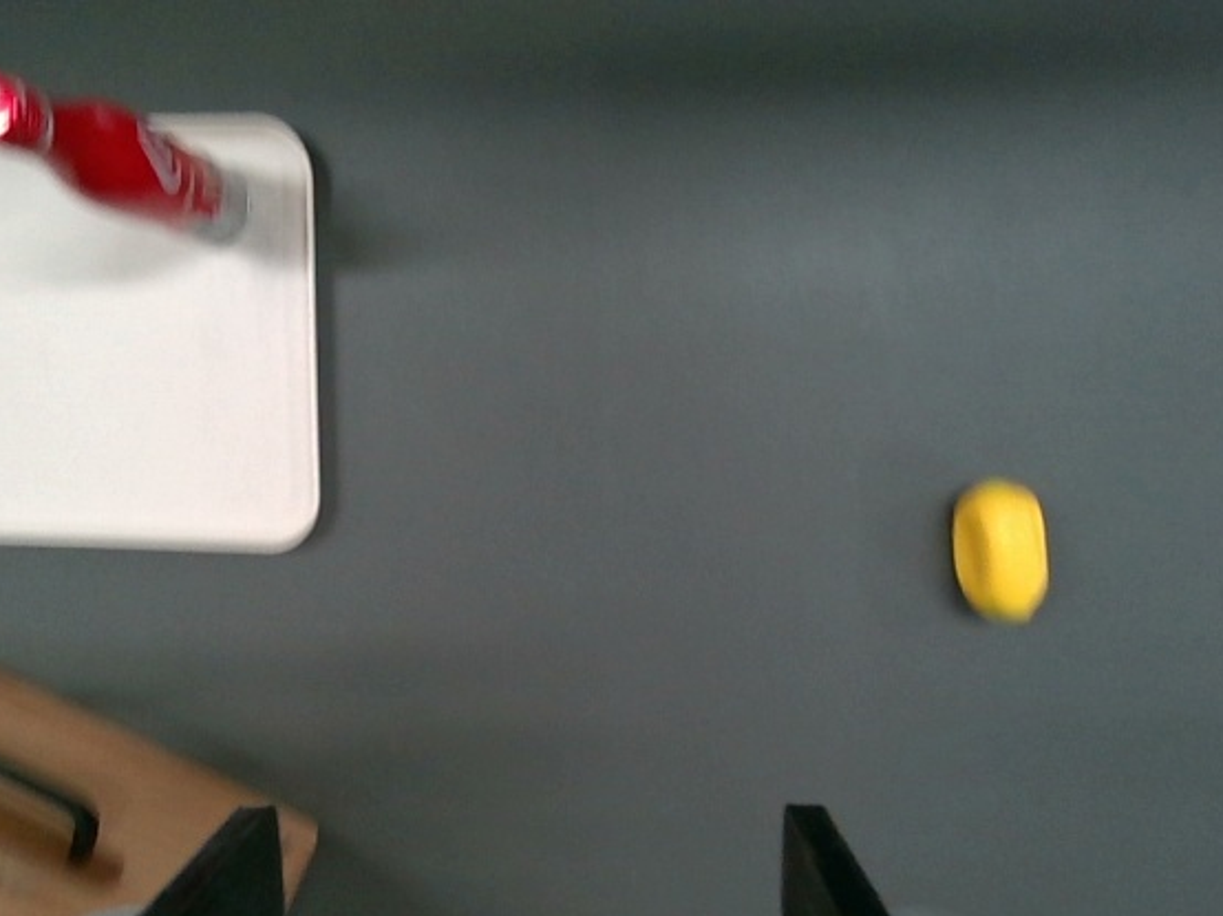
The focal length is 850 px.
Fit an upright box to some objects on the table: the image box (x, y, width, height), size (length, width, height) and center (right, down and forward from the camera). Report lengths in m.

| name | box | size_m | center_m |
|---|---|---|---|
| yellow oval object | [951, 479, 98, 143] | [0.089, 0.049, 0.043] | [0.238, 0.057, 0.536] |

